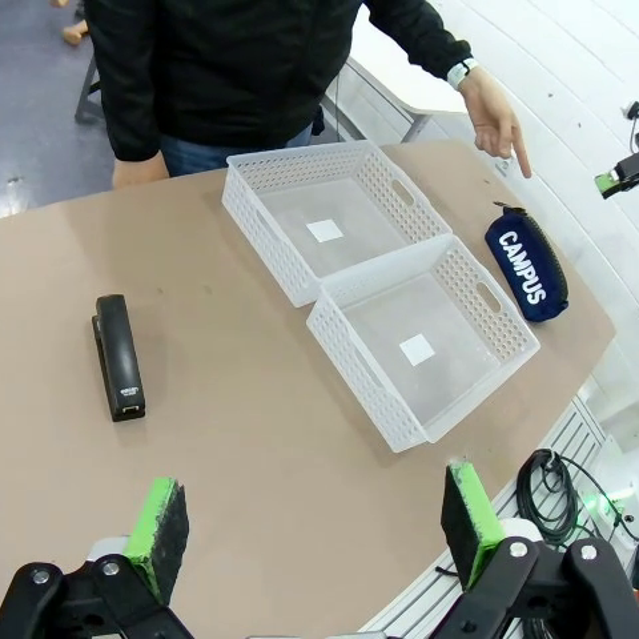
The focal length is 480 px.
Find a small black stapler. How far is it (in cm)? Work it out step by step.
Location: (112, 329)
Edge pixels: (105, 296), (130, 418)
Apparent span = √((130 − 105)² + (418 − 296)²) = 125 px
Actual span ≈ 11.9 cm
Depth = focal length × actual span ÷ apparent span = 480 × 11.9 ÷ 125 = 45.7 cm
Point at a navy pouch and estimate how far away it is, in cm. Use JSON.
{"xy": [519, 246], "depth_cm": 76.0}
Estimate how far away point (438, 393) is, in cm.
61.5
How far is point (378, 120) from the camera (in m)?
2.394
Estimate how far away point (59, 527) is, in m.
0.367
